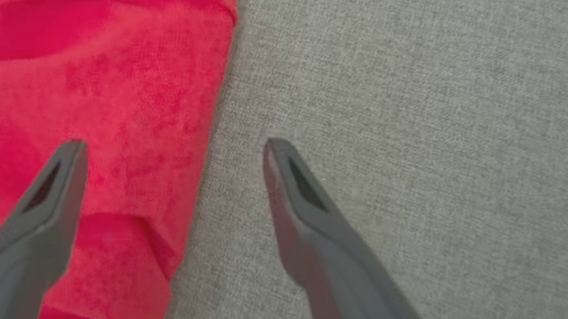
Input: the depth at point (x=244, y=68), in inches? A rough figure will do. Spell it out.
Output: Six inches.
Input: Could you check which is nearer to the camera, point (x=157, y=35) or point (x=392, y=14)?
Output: Point (x=157, y=35).
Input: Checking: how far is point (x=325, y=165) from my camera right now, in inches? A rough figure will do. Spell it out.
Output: Six inches.
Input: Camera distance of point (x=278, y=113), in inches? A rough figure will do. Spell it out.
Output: Six inches.
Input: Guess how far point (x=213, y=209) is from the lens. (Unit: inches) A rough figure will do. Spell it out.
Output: Six inches.
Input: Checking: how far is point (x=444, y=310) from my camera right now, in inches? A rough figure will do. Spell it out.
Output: Six inches.
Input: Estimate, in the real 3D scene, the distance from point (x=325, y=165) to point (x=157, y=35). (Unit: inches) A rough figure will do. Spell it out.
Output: Three inches.
